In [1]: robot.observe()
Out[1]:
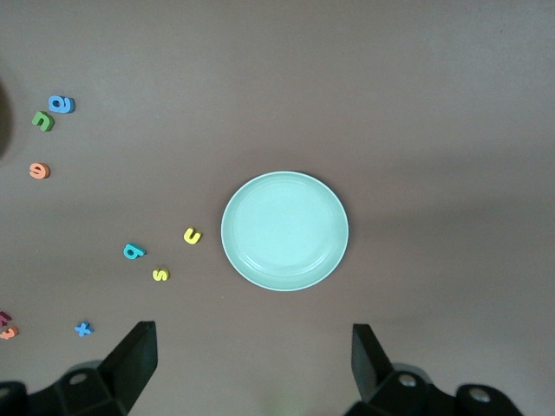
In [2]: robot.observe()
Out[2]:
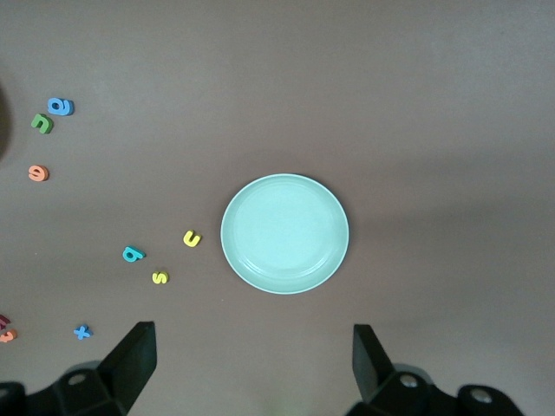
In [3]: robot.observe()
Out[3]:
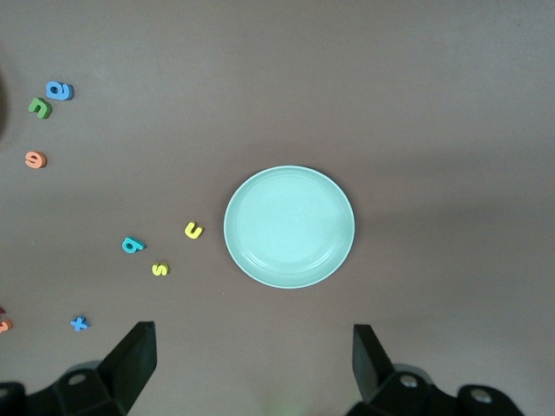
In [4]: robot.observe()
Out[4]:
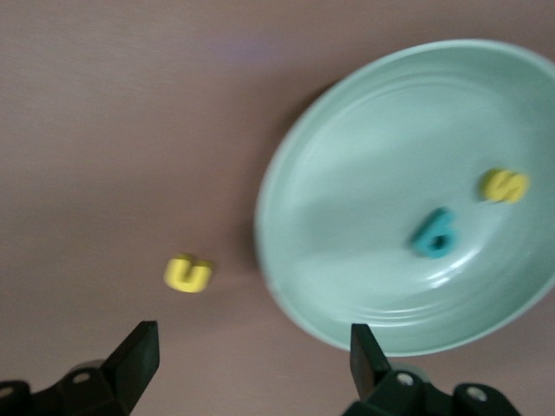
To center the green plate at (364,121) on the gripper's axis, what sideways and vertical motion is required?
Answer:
6.0 centimetres to the right, 10.6 centimetres up.
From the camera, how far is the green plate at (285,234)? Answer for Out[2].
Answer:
About 54.1 centimetres.
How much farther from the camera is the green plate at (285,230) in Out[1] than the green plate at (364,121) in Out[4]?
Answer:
35.2 centimetres.
